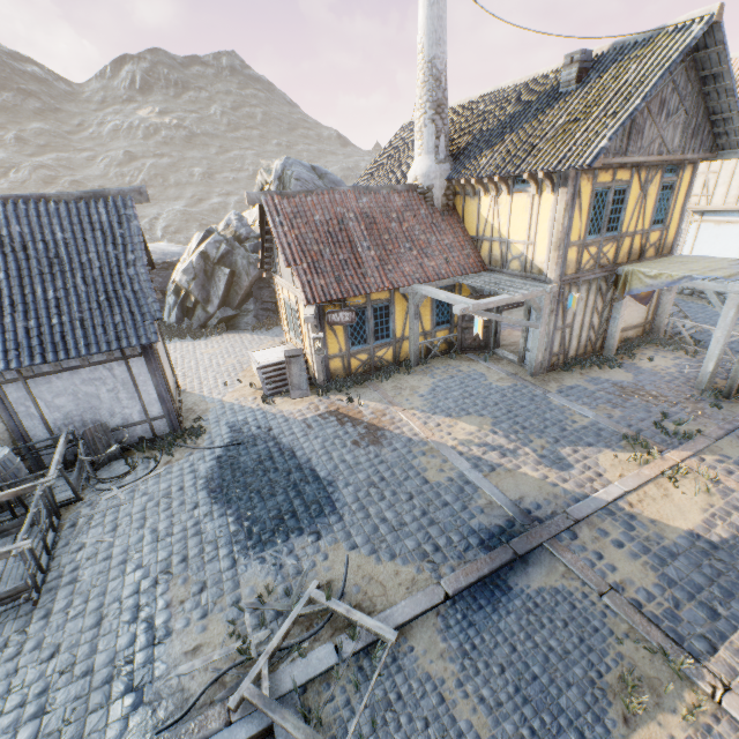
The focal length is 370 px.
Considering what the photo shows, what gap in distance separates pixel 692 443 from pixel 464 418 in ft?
16.4

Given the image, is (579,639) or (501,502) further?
(501,502)

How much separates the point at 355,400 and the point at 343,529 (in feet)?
15.6

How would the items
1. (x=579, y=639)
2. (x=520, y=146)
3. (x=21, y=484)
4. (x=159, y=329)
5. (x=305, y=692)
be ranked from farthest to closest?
(x=159, y=329) → (x=520, y=146) → (x=21, y=484) → (x=579, y=639) → (x=305, y=692)

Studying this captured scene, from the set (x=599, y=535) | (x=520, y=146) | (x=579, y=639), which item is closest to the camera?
(x=579, y=639)

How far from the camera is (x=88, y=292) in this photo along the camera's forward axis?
813cm

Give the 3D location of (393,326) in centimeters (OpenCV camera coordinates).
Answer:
(79, -145, 1234)

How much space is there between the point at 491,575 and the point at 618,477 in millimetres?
3782

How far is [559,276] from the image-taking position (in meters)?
10.6

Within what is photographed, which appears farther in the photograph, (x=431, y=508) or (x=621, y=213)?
(x=621, y=213)

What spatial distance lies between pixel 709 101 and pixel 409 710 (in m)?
15.7

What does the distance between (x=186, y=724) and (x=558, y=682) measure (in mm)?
4573

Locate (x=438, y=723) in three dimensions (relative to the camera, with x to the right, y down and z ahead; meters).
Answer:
(0.81, 4.17, 4.36)

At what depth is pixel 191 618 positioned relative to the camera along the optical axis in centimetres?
562

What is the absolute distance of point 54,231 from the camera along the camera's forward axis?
8.29 metres

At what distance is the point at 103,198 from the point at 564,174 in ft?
37.5

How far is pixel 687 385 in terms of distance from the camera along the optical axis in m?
10.8

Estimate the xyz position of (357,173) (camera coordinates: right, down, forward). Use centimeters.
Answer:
(-245, -3959, 7475)

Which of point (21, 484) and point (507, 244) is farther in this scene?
point (507, 244)

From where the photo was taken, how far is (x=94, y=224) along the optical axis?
8602 millimetres

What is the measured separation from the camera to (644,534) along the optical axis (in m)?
6.42

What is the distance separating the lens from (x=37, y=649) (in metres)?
5.36

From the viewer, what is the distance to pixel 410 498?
7516 millimetres
